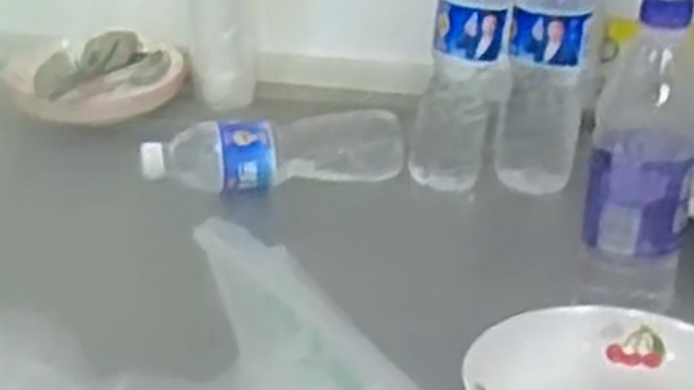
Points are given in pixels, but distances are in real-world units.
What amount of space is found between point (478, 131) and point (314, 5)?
29.7cm

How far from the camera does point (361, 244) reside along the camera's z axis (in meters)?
1.036

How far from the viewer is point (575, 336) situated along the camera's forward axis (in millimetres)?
759

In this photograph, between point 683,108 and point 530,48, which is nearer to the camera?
point 683,108

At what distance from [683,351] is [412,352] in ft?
1.245

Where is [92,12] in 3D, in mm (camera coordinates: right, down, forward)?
(-279, -200, 1231)

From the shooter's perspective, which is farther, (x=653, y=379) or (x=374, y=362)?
(x=653, y=379)

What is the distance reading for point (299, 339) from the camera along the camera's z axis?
0.670 m

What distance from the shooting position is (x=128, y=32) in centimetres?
118.0

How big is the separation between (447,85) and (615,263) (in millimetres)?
262

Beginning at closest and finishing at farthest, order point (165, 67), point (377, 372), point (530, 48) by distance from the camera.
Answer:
1. point (377, 372)
2. point (530, 48)
3. point (165, 67)

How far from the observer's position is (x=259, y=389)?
621mm

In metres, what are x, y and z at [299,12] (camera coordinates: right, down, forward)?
(-0.052, -0.195, 1.226)

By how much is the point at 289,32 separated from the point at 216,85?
127 mm

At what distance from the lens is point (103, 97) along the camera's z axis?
3.608 feet

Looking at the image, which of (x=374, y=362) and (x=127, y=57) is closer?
(x=374, y=362)

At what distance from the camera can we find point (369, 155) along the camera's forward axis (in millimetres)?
1075

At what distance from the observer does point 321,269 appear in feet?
3.382

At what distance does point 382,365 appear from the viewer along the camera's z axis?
2.094 ft

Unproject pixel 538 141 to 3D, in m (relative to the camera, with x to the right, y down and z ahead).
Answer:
(0.168, -0.046, 1.023)

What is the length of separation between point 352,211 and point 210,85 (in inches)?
8.94

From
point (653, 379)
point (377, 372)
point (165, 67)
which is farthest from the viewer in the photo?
point (165, 67)

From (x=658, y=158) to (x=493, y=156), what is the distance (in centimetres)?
27.4
